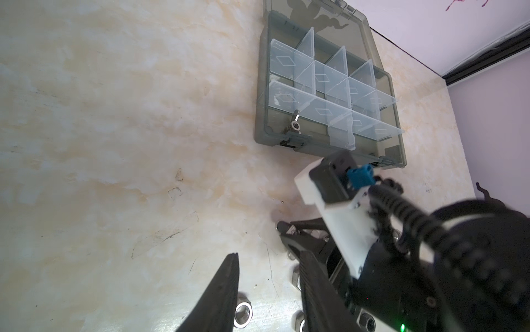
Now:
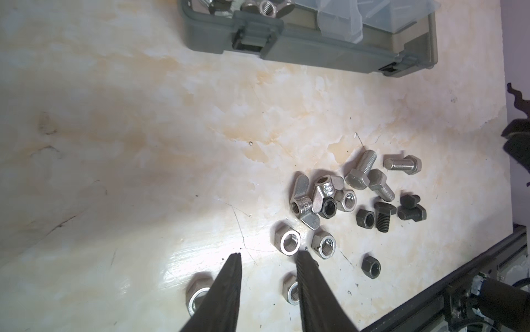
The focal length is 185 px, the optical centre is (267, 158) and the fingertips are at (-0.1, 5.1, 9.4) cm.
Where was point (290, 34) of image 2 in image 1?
[314, 143]
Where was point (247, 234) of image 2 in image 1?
[274, 269]
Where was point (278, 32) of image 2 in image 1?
[308, 142]
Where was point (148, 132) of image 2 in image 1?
[226, 186]
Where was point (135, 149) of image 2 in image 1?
[218, 195]
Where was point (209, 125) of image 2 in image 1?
[259, 187]
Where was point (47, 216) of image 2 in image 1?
[166, 229]
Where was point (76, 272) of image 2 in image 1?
[170, 271]
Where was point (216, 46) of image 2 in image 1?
[271, 143]
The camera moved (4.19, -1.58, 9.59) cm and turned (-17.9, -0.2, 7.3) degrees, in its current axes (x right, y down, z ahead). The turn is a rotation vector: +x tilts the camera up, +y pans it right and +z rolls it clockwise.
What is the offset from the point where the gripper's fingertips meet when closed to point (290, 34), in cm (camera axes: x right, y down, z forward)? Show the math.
Same point in image 1: (314, 143)
Lens distortion: small, but non-square pixels can throw off triangulation
Estimated depth ≈ 14.8 cm
Right of the camera ≈ 1.9 cm
Down from the camera ≈ -9.3 cm
Offset = (right, down, depth) - fingertips = (1.9, -9.3, 14.8) - (-0.1, 5.1, 9.4) = (2.0, -14.4, 5.4) cm
Is that point where the fingertips would close? no
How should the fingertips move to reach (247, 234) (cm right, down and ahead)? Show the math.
Same point in image 1: (274, 269)
Lens distortion: small
Corrected for the turn = (274, 269) rotated by (17.9, 0.2, -7.3) degrees = (283, 200)
Shift in x = 283 - 247 = 36 px
Pixels from centre = 283 - 267 = 16 px
Depth = (focal length * move right - pixels from centre * move ahead) / shift = (185 * 4.19 - 16 * 9.59) / 36 = (775.15 - 153.44) / 36 = 621.71 / 36 = 17.3 cm
Right of the camera ≈ -1.8 cm
Down from the camera ≈ 6.7 cm
Offset = (right, down, depth) - fingertips = (-1.8, 6.7, 17.3) - (-0.1, 5.1, 9.4) = (-1.7, 1.6, 7.9) cm
Is that point where the fingertips would close? no
